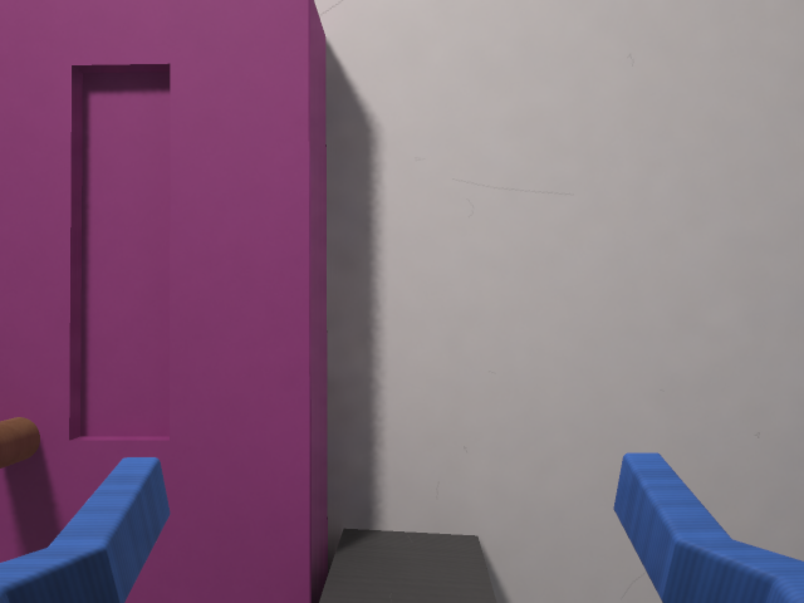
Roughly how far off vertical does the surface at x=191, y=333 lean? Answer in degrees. 90°
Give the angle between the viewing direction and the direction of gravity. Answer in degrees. 2°
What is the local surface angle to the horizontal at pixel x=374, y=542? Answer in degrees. 90°
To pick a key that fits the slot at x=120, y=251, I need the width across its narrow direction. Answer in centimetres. 3 centimeters
